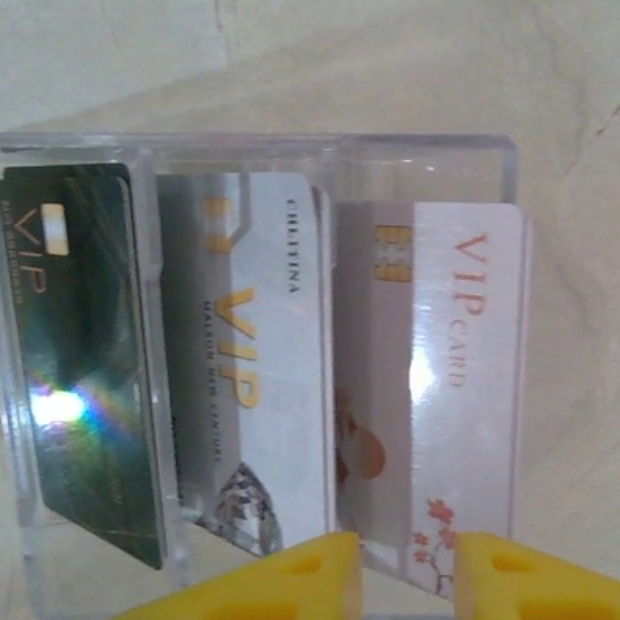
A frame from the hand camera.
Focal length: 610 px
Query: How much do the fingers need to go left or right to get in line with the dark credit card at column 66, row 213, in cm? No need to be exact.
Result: Estimate: 7cm to the left.
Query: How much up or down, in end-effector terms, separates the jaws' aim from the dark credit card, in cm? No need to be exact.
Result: Offset is 4cm up.
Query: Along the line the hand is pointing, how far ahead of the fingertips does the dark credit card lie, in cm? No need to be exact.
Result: Around 6cm forward.
